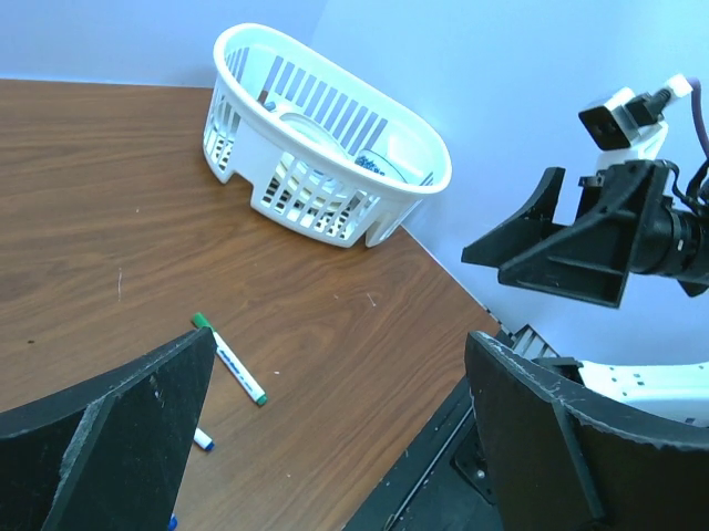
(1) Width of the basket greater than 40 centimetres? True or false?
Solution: false
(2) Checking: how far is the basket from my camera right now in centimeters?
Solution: about 54.4 centimetres
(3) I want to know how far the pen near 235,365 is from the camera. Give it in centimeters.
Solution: about 45.4 centimetres
